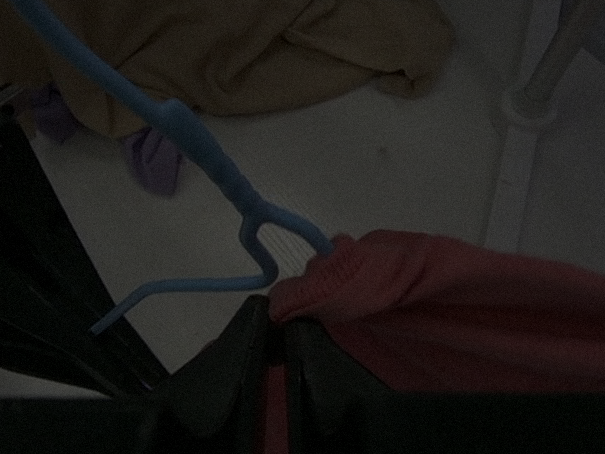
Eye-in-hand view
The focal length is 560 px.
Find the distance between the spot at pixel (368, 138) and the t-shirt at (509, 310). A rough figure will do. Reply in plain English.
Roughly 40 cm in a straight line.
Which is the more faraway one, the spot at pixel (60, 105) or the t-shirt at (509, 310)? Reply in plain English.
It would be the spot at pixel (60, 105).
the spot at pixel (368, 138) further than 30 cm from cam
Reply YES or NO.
YES
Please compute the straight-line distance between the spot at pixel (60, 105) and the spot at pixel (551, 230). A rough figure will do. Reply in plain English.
Straight line: 48 cm.
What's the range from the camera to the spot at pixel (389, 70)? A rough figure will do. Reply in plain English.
Looks like 56 cm.
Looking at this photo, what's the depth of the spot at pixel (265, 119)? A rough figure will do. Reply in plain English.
The camera is 56 cm from the spot at pixel (265, 119).
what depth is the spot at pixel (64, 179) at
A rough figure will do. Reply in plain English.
53 cm.
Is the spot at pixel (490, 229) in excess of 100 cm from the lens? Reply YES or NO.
NO
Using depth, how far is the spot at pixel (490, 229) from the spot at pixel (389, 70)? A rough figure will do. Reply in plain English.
My estimate is 18 cm.
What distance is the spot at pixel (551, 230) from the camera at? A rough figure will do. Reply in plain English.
Roughly 53 cm from the viewpoint.
